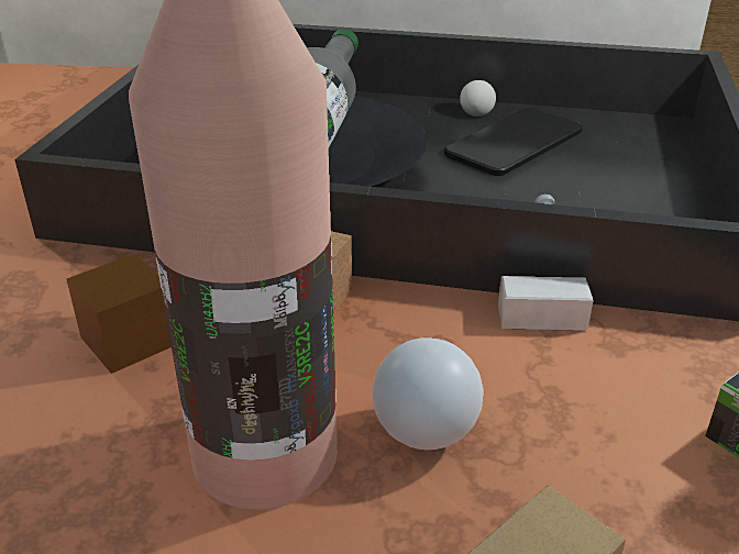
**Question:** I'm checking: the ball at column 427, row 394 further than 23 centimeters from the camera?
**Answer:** Yes

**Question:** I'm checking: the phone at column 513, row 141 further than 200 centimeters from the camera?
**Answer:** No

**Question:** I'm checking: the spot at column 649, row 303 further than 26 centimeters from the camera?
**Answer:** Yes

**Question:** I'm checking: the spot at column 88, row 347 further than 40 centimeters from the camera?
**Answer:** Yes

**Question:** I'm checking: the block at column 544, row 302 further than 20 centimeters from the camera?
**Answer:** Yes

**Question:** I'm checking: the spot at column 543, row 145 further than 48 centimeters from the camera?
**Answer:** Yes

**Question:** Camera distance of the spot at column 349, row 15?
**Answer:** 108.6 centimeters

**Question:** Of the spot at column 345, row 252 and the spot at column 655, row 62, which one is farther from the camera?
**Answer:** The spot at column 655, row 62

